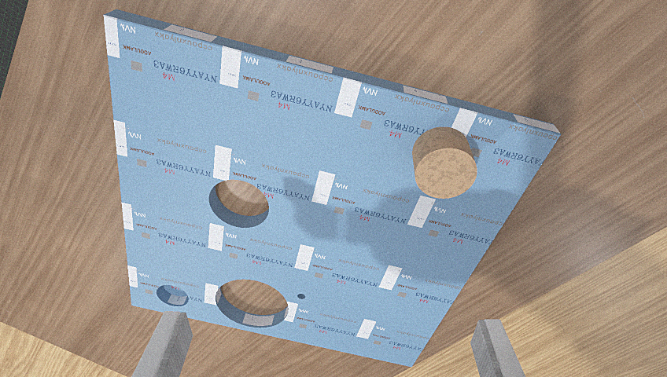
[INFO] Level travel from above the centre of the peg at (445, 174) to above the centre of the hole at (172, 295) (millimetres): 196
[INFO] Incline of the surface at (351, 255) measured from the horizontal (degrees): 0
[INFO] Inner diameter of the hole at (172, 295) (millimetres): 21
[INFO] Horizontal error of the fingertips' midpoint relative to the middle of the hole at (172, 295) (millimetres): 156
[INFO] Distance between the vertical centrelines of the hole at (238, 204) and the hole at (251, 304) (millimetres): 83
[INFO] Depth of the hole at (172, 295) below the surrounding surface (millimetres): 8
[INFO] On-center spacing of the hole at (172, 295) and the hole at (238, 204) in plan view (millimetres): 97
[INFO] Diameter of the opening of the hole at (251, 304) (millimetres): 48
